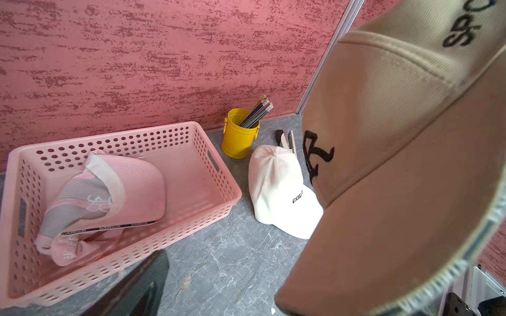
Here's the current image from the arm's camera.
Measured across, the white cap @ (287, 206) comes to 134 millimeters.
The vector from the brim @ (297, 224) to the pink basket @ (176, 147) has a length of 385 millimeters.
